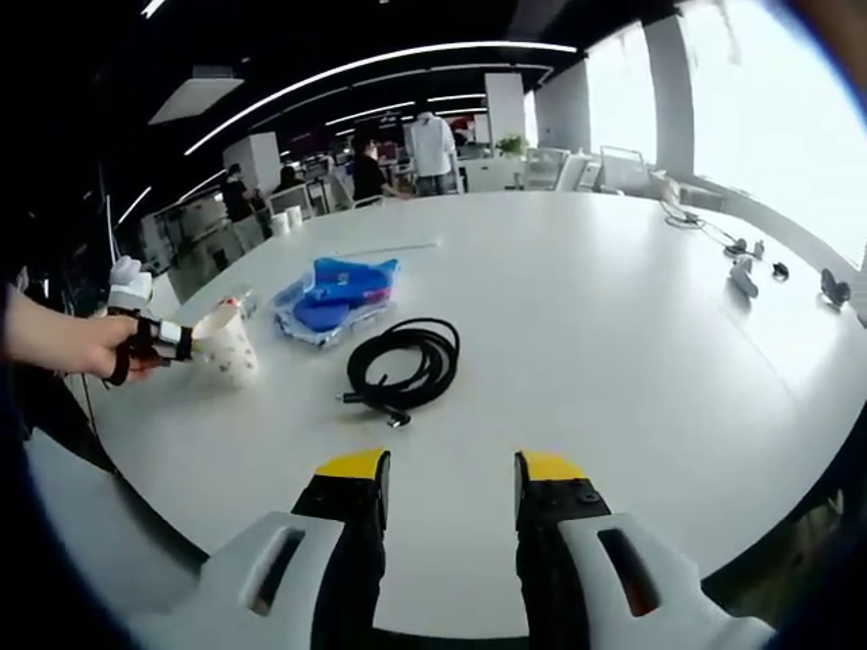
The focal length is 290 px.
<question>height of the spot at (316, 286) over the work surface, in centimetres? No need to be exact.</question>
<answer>3 cm.</answer>
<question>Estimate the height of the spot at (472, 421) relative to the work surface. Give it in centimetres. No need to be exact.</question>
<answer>0 cm.</answer>
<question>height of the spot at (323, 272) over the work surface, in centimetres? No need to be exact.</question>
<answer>5 cm.</answer>
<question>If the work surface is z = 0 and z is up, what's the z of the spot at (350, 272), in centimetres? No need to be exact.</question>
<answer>4 cm.</answer>
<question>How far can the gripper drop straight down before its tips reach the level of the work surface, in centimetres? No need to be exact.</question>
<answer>6 cm.</answer>
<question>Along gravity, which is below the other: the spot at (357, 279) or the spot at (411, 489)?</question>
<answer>The spot at (411, 489).</answer>
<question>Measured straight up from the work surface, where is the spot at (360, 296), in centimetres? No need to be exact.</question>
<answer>2 cm.</answer>
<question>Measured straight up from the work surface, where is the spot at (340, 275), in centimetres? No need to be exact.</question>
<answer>3 cm.</answer>
